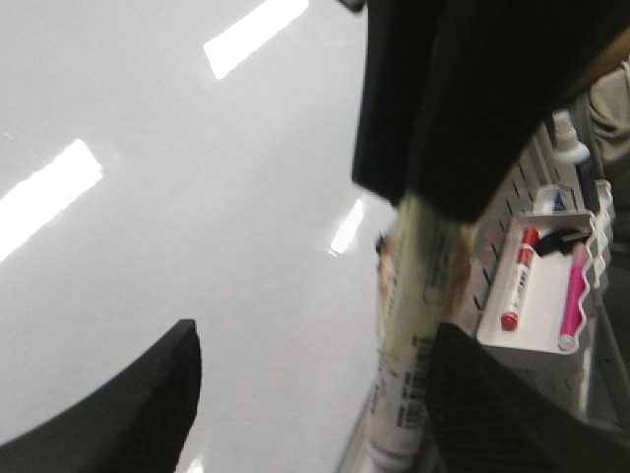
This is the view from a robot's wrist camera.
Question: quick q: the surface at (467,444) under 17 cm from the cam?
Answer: Yes

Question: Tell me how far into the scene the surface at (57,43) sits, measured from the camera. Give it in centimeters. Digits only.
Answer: 32.0

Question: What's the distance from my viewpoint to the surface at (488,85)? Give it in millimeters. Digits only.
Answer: 99

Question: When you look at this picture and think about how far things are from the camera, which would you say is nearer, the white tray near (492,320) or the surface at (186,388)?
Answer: surface at (186,388)

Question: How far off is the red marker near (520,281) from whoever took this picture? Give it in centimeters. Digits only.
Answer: 50.3

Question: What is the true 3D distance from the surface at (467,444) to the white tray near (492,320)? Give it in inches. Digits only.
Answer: 16.1

